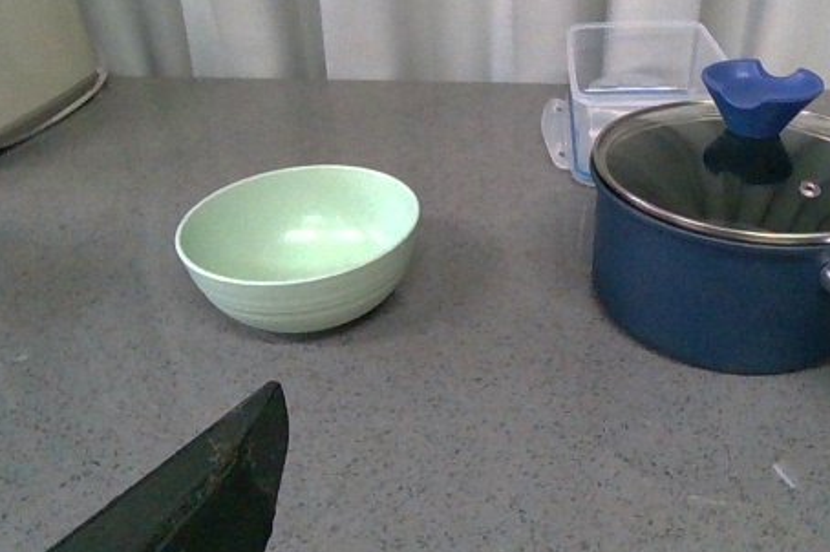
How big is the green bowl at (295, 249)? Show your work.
Actual size ≈ 12.5 cm
Edges: (176, 248), (412, 248)
Size in the image = 412 − 176 = 236 px
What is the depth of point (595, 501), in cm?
31.0
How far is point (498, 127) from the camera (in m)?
0.669
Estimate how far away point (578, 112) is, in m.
0.551
